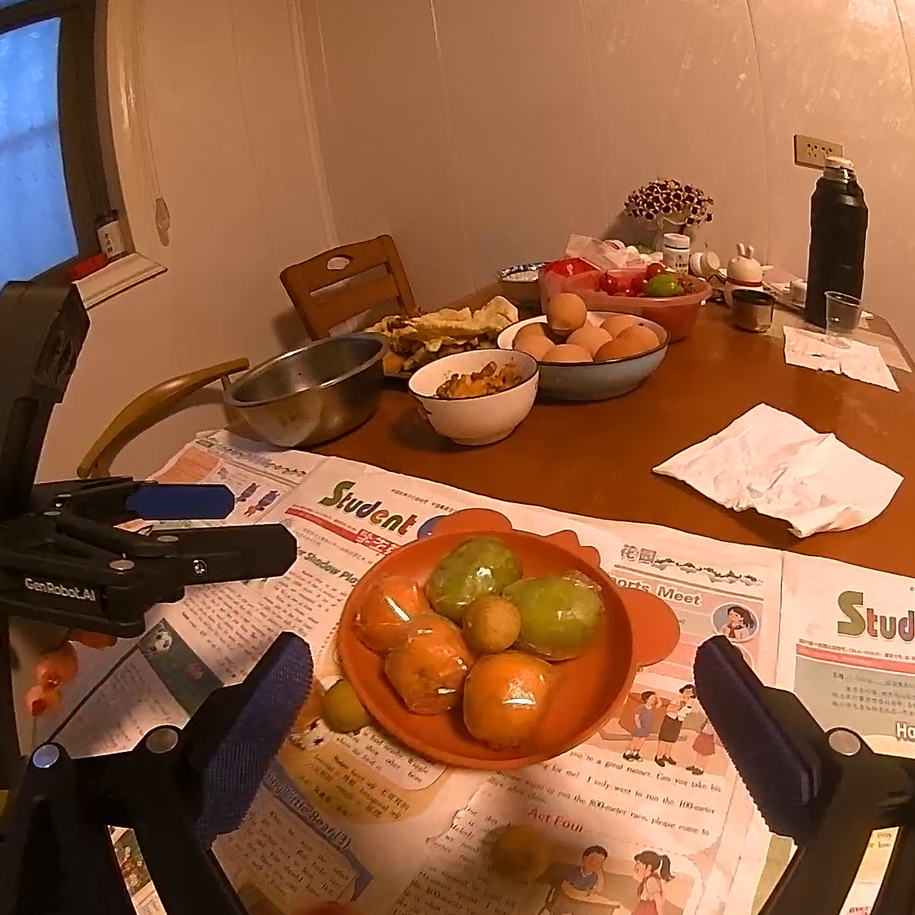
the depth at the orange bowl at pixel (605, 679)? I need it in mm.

210 mm

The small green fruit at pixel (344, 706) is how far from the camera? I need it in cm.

20.1 cm

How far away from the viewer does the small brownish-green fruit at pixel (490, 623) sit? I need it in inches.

7.8 in

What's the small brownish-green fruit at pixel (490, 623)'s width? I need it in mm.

25 mm

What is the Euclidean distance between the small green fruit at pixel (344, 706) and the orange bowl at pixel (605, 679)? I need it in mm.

123 mm

